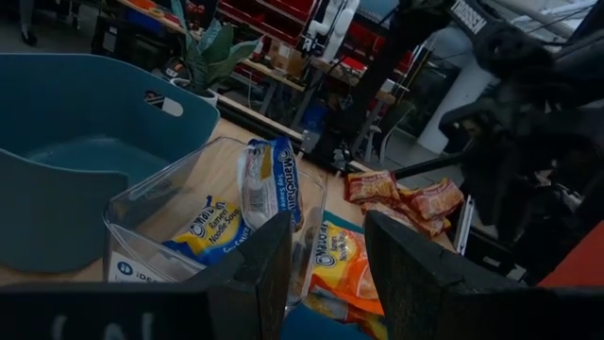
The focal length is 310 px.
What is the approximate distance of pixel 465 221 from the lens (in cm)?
74.9

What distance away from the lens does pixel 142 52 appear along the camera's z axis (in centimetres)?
278.2

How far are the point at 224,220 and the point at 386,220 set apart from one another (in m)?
0.27

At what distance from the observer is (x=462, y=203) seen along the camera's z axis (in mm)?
768

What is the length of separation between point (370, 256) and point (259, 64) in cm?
331.3

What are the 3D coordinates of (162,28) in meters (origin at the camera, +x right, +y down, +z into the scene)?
(-1.341, -1.370, 2.877)

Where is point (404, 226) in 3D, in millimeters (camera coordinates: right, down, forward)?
(29, 15, 88)

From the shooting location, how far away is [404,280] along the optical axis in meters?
0.07

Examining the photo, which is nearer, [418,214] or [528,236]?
[418,214]

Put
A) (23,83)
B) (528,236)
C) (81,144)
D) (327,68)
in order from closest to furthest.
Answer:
(23,83) < (81,144) < (528,236) < (327,68)

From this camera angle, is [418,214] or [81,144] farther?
[418,214]

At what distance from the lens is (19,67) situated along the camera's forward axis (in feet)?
1.00

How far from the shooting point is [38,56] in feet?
1.05

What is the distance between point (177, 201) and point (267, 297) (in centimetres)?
30.9

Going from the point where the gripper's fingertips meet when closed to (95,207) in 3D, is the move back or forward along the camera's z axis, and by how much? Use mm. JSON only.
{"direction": "forward", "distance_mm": 121}

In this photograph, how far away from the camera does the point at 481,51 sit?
1.316 feet

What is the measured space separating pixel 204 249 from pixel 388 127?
11.183 feet

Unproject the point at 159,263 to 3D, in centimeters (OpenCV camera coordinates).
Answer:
(-8.0, 5.0, 16.8)

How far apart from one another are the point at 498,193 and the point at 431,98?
4.68m

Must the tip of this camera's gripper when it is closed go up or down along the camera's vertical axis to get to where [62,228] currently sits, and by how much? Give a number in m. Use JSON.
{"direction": "down", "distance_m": 0.022}

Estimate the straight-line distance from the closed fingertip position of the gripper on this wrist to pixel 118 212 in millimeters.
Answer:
163

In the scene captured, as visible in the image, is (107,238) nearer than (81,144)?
Yes

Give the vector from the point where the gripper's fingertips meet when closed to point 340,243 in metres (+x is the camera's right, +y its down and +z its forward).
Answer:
(0.033, 0.064, 0.255)

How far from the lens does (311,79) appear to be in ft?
9.71

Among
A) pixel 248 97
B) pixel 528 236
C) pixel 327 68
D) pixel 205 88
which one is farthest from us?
pixel 248 97

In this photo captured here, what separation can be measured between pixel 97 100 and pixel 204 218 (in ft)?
0.82

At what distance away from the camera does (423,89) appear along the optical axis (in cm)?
448.5
